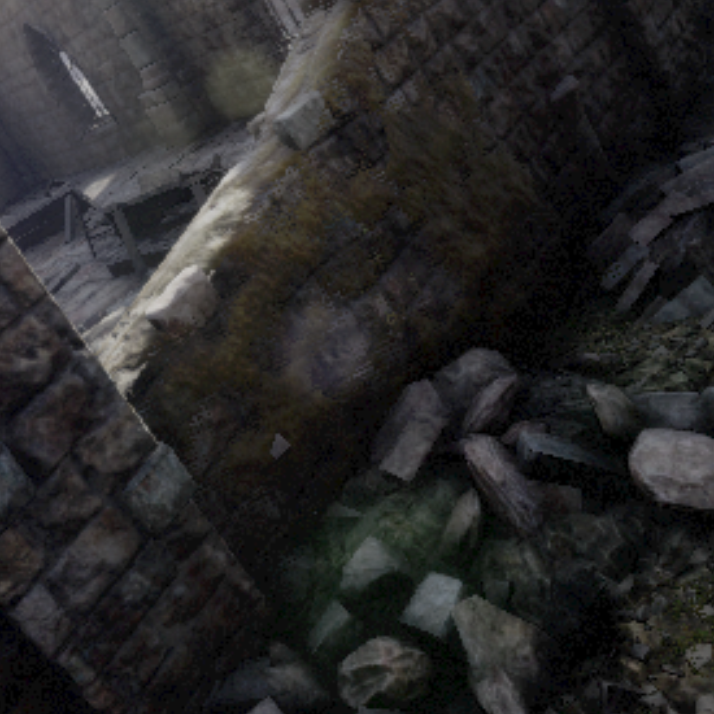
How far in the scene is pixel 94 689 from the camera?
560 centimetres

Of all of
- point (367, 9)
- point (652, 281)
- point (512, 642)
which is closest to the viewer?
point (512, 642)

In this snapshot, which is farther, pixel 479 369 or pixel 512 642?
pixel 479 369

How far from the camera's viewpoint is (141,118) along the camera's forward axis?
750 inches

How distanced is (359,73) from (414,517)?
3.94m

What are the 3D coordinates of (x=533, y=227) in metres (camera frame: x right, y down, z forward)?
(1.95, -1.50, 9.38)

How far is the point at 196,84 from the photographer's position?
55.3ft

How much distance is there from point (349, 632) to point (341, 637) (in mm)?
63

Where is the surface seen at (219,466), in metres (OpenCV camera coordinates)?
(-1.06, 0.78, 6.48)

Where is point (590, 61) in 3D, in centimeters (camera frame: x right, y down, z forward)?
(292, -373, 1021)

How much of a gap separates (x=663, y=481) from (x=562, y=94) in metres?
5.19

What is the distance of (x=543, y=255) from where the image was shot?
9506 millimetres

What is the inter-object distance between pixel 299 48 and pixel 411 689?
18.3 ft

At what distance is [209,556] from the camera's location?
6.17 meters

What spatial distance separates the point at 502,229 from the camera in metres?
8.88

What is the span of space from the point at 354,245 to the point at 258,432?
1.95m

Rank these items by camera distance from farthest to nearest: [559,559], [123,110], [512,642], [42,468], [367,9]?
[123,110] → [367,9] → [559,559] → [512,642] → [42,468]

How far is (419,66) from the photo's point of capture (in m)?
8.10

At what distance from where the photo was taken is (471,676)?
578cm

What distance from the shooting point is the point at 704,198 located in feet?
29.5

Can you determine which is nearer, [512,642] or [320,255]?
[512,642]

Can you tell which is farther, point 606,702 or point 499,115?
point 499,115

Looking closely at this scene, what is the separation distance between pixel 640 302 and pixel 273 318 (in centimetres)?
415
